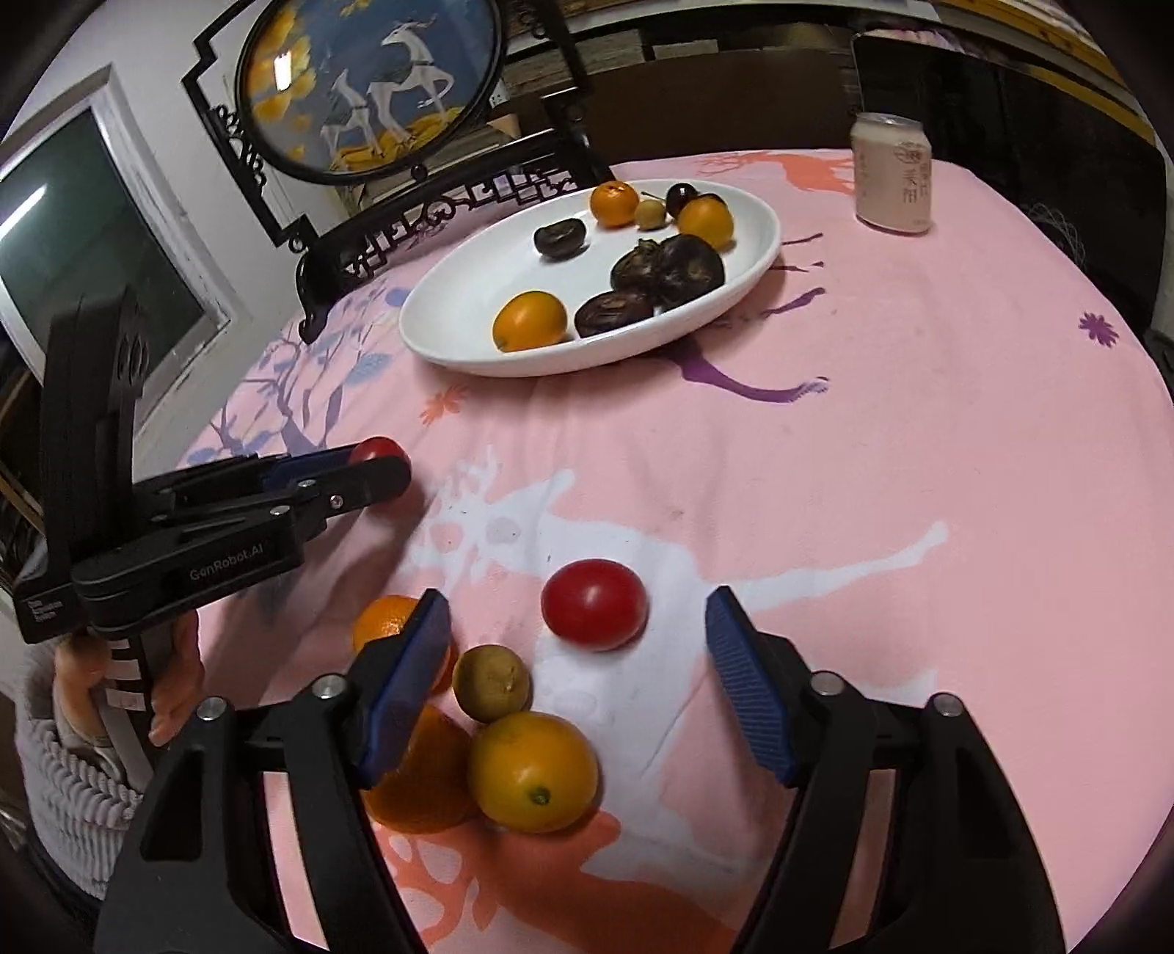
What's the actual width across the red tomato seen at x=593, y=604? Report lengths in cm. -> I'd put it at 3.2 cm.
Which one is closer up, the dark fruit seen at x=613, y=310 or the red tomato seen at x=593, y=604? -> I'd say the red tomato.
